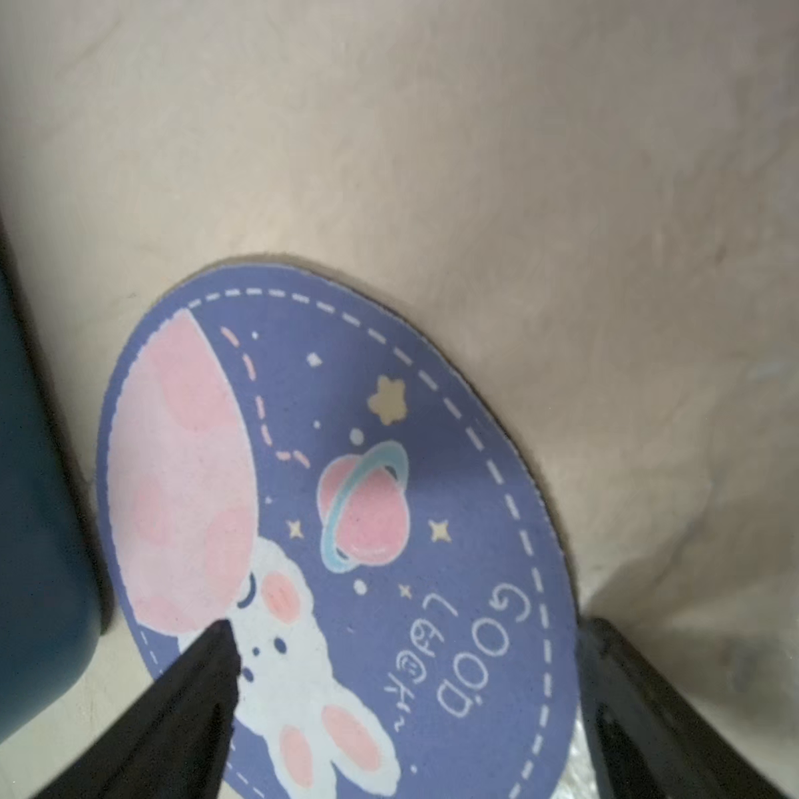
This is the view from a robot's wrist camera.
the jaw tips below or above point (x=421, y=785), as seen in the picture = above
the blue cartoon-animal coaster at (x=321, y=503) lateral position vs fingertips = left by 2.2 centimetres
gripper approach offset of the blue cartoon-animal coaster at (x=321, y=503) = 2.5 centimetres
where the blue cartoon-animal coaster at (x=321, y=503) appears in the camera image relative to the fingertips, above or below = above
